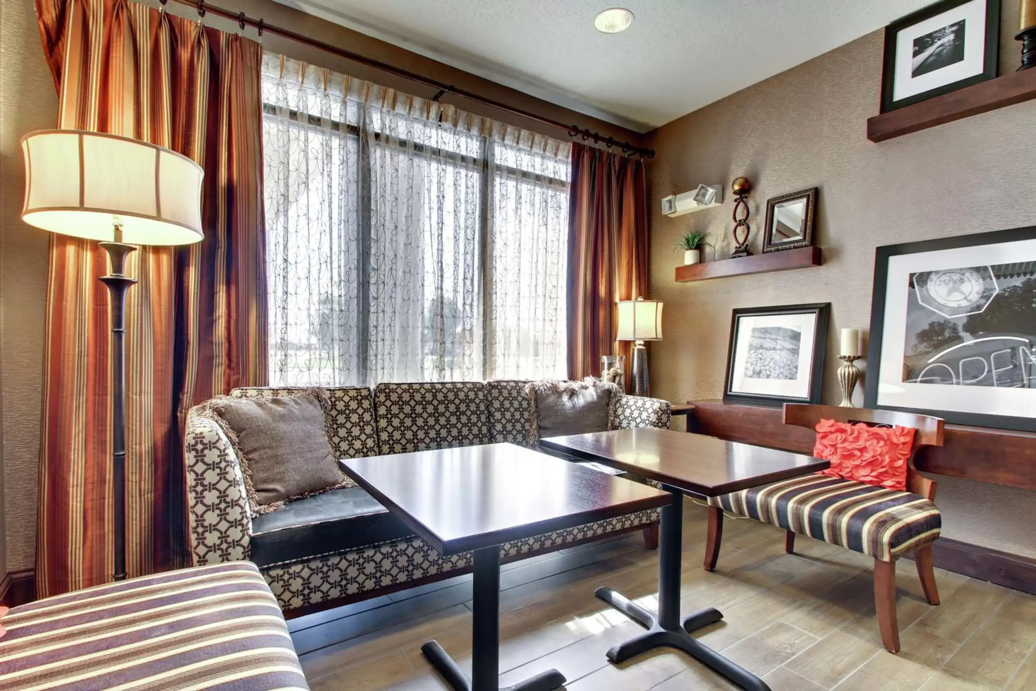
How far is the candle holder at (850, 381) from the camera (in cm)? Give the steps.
Edge pixels: (848, 355), (847, 407)
Real size: about 27.1 cm
Size in pixels = sqrt((848 - 847)^2 + (407 - 355)^2) = 52 px
Focal length: about 490 px
Distance from the camera = focal length * real size / size in pixels = 490 * 27.1 / 52 = 255.4 cm
